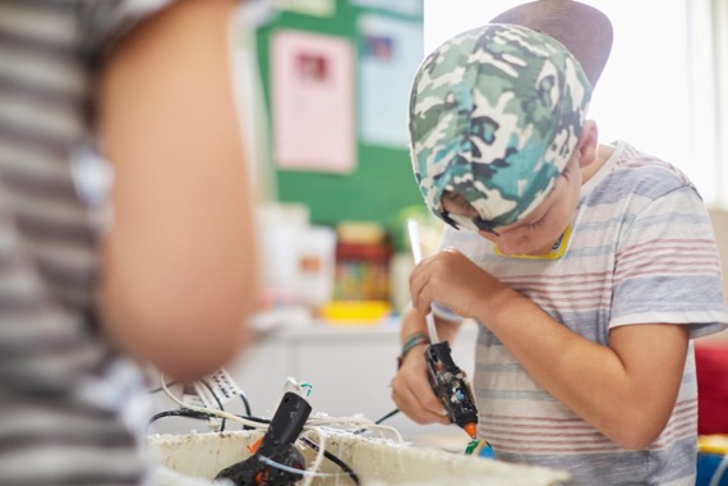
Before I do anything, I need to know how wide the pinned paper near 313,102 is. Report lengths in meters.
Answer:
The pinned paper near 313,102 is roughly 0.17 m across.
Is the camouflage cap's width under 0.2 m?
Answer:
yes
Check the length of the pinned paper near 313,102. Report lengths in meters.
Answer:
The estimate for the length of the pinned paper near 313,102 is 0.29 m.
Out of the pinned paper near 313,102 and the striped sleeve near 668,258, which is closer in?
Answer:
Of the pinned paper near 313,102 and the striped sleeve near 668,258, the shallower in depth is the striped sleeve.
